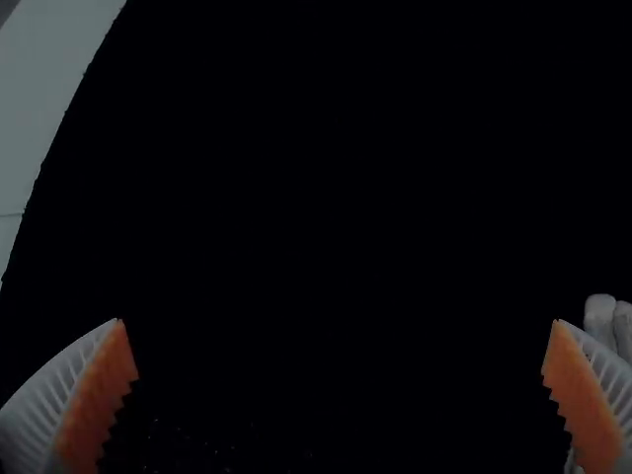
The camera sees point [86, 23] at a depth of 37.3 centimeters.
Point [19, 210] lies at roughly 27.9 centimeters from the camera.
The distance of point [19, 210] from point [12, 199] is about 1.5 centimeters.
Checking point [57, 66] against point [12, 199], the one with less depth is point [12, 199].
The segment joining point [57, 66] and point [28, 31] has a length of 11.5 centimeters.
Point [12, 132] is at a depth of 31.8 centimeters.
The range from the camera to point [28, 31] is 39.5 centimeters.
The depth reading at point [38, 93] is 33.5 centimeters.
